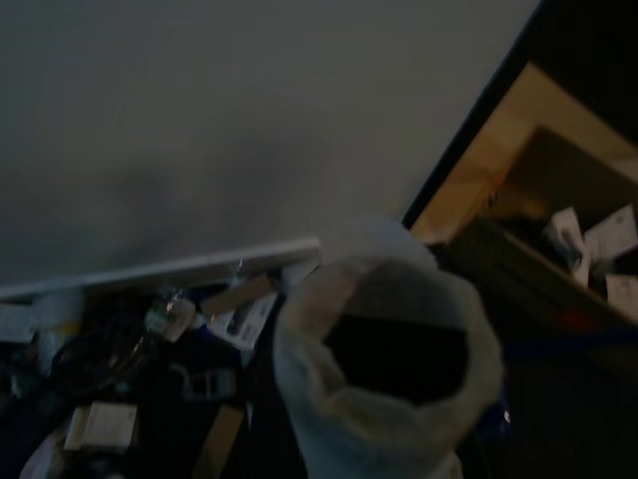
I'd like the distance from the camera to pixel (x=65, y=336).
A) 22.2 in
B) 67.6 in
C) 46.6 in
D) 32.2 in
A) 22.2 in
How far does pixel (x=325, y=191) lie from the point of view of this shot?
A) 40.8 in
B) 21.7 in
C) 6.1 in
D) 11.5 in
B) 21.7 in
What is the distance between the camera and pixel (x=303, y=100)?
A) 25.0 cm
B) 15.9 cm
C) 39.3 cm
C) 39.3 cm
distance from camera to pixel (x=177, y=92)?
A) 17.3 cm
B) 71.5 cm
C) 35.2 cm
C) 35.2 cm
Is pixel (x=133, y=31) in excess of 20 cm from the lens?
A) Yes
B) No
A) Yes
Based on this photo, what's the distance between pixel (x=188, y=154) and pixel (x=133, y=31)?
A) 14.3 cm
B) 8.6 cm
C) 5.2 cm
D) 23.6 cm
A) 14.3 cm
